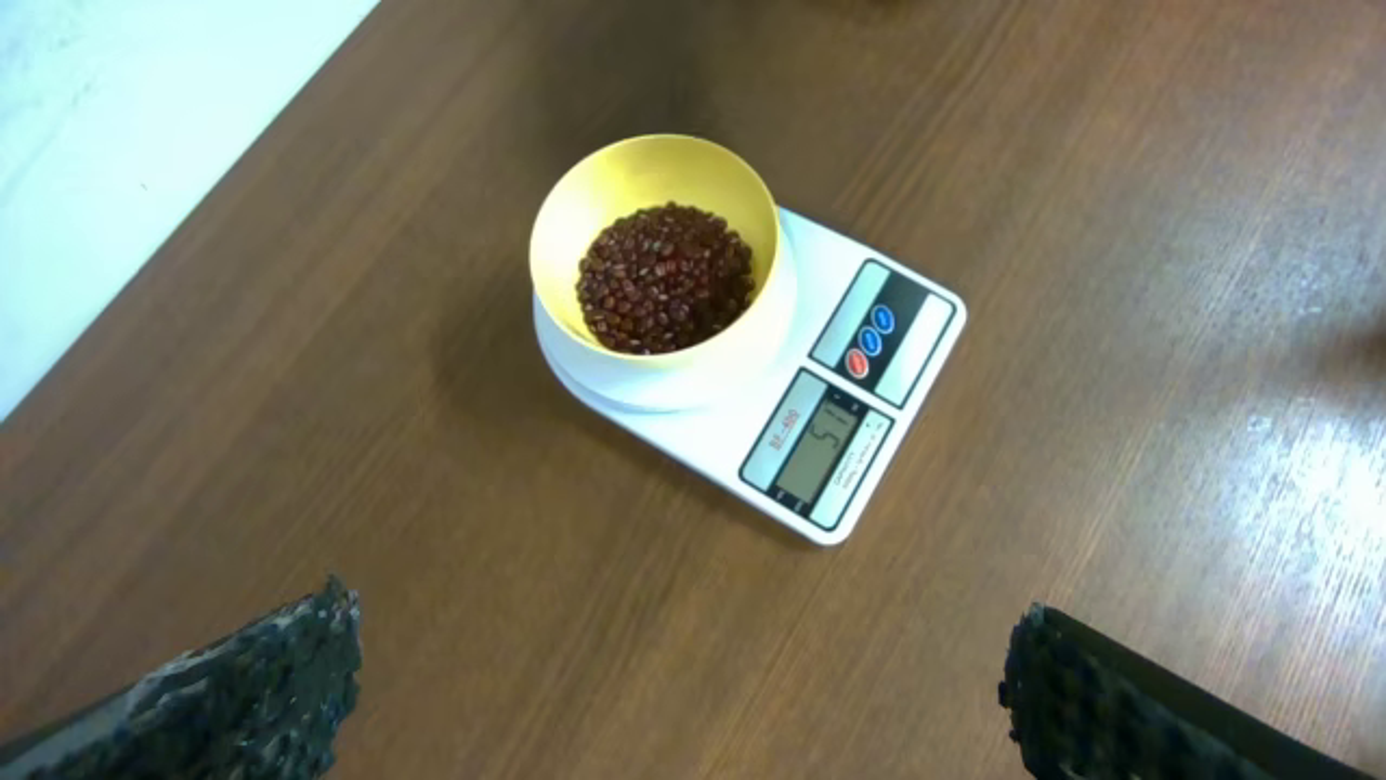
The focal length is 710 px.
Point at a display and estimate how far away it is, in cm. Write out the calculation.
Location: (826, 436)
Opposite edges: (792, 493), (842, 409)
Size in pixels = √((842 - 792)² + (493 - 409)²) = 98 px
Physical size ≈ 5.1 cm
Depth = focal length · physical size / size in pixels = 710 · 5.1 / 98 = 36.9 cm
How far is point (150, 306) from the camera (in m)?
0.46
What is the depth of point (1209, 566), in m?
0.34
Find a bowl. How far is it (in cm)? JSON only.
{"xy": [657, 170], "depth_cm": 36.0}
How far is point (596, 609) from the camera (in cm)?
36.3
